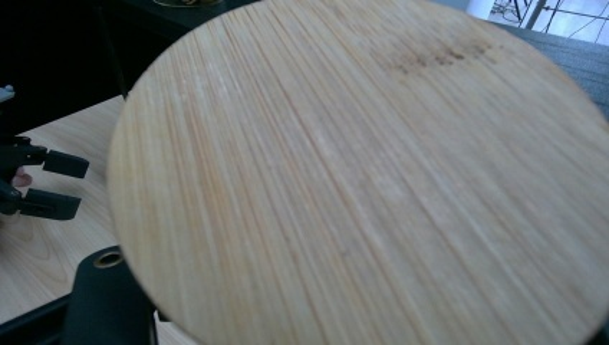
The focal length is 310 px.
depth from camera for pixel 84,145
The camera is 0.425 m from pixel 84,145.
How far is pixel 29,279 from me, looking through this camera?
It's roughly 0.280 m from the lens.
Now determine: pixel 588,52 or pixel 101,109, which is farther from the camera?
Pixel 101,109 lies farther out.
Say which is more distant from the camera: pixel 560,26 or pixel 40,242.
Pixel 560,26, by depth.
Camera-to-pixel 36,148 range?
I'd say 0.320 m.
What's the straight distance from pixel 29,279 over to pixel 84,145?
Straight line: 0.204 m.
